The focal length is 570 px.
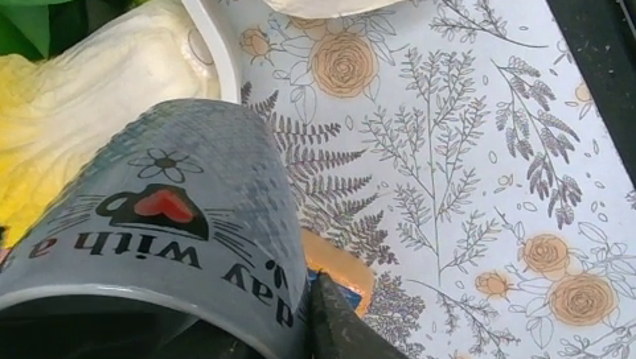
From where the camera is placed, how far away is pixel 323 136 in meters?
0.37

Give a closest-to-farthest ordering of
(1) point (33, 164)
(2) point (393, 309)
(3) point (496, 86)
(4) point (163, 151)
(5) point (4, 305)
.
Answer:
(5) point (4, 305)
(4) point (163, 151)
(1) point (33, 164)
(3) point (496, 86)
(2) point (393, 309)

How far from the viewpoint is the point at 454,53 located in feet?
1.10

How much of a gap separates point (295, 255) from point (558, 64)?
0.26 metres

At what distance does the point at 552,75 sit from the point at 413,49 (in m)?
0.08

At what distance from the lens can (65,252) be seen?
94mm

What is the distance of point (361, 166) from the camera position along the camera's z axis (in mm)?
371

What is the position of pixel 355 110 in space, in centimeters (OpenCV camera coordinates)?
(2.2, -4.3, 35.9)

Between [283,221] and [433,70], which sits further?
[433,70]

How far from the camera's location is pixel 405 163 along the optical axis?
364 millimetres

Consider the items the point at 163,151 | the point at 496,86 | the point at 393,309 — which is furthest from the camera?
the point at 393,309

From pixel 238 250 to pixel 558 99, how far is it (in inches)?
11.02

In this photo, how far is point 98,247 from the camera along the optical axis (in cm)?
9.4

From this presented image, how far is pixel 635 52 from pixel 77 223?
0.32m

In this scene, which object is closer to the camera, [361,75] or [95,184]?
[95,184]

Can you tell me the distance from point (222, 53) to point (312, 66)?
0.285 ft

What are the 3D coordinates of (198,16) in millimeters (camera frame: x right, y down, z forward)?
(-58, -78, 275)

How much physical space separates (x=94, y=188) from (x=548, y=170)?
29.8cm

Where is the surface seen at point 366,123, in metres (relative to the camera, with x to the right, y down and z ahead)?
(0.030, -0.035, 0.361)

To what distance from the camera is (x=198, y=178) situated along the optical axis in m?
0.12

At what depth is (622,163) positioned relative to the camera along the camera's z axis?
1.103ft

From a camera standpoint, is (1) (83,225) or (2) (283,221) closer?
(1) (83,225)

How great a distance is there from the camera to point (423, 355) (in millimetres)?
411
